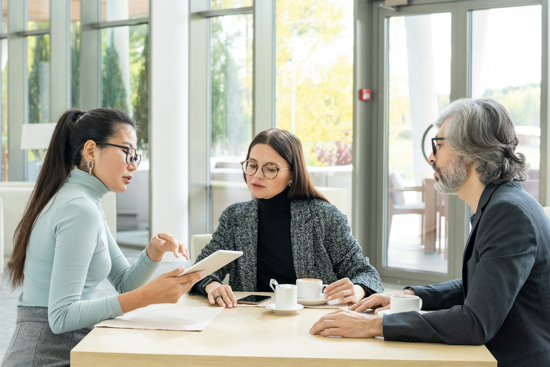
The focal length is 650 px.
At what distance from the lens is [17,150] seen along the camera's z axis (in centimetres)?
956

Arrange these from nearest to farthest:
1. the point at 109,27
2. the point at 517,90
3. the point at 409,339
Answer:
the point at 409,339 < the point at 517,90 < the point at 109,27

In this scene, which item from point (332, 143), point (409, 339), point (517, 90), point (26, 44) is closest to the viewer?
point (409, 339)

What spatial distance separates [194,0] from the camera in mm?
6951

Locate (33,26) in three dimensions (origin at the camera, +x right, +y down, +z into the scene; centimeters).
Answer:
(-353, -230, 940)

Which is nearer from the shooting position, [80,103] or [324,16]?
[324,16]

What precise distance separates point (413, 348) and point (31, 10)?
9.31 meters

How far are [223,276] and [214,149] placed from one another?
188 inches

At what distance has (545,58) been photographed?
4927 mm

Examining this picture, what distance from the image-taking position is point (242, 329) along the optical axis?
5.64ft

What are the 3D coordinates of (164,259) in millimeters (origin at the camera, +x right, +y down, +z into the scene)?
(-1174, 815, 6892)

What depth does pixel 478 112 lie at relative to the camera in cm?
181

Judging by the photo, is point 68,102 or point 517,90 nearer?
point 517,90

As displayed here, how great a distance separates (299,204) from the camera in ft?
8.41

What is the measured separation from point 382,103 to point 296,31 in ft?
3.98

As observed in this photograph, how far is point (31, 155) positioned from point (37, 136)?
224 cm

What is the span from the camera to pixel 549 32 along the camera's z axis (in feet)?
16.0

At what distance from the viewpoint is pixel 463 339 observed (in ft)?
5.19

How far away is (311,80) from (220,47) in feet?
4.21

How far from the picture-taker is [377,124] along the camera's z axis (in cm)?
584

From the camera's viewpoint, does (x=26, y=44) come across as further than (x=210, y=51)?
Yes

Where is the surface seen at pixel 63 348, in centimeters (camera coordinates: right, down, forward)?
(-60, 47, 182)

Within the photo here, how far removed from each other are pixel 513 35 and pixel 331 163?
195cm
